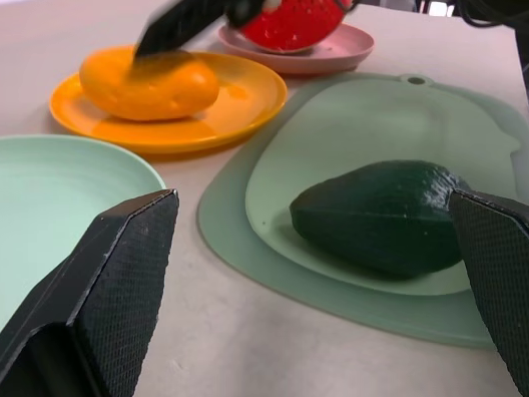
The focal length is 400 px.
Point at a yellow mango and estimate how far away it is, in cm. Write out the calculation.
Location: (150, 84)
Opposite edges: (79, 73), (215, 101)
Size in the image = √((215 − 79)² + (101 − 73)²) = 139 px
Real size ≈ 10.1 cm
Depth = focal length × real size / size in the image = 400 × 10.1 / 139 = 29.1 cm
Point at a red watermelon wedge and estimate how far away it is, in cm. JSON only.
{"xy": [298, 14], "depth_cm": 46.1}
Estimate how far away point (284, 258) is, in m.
0.20
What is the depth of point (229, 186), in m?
0.25
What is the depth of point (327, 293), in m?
0.19
